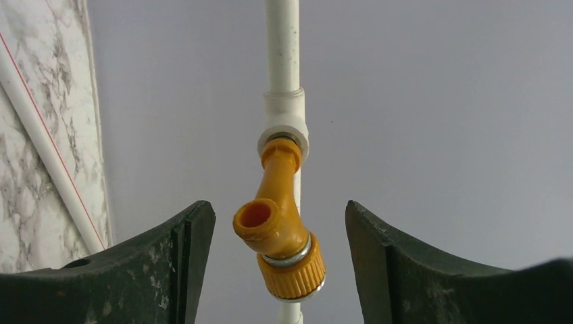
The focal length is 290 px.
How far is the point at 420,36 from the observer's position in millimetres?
596

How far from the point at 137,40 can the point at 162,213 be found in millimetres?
373

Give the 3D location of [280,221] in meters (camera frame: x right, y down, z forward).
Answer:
(-0.004, 0.025, 0.128)

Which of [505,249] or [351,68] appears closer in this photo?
[351,68]

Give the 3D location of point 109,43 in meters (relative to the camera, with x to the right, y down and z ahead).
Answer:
(-0.372, -0.251, 0.604)

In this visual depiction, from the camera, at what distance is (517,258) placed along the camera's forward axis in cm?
66.0

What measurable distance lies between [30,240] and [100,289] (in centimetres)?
52.0

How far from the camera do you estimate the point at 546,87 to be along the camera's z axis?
0.602 m

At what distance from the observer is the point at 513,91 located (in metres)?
0.606

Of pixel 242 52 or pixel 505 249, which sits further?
pixel 505 249

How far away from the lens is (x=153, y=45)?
610 millimetres

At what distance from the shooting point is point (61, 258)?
49.0 centimetres

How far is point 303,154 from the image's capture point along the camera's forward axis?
21.3cm

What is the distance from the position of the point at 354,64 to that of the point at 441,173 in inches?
11.88

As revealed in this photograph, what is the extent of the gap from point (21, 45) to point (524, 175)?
37.57 inches

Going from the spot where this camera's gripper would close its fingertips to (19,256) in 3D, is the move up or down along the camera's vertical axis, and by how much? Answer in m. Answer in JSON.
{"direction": "down", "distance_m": 0.113}

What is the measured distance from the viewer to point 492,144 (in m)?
0.624

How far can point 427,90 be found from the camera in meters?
0.611

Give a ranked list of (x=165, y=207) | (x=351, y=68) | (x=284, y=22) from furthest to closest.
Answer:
(x=165, y=207) > (x=351, y=68) > (x=284, y=22)

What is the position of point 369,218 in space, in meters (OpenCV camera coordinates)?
(0.030, 0.020, 0.107)

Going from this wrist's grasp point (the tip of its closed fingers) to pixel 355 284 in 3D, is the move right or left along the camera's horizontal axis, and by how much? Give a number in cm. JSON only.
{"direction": "right", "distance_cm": 3.1}

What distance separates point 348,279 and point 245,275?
0.237m

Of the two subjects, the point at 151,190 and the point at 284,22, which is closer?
the point at 284,22

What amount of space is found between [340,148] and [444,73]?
266 mm

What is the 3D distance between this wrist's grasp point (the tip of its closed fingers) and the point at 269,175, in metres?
0.028

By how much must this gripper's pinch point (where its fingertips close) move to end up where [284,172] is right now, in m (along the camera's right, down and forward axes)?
(0.003, -0.014, 0.028)

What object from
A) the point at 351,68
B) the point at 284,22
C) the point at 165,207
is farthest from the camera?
the point at 165,207
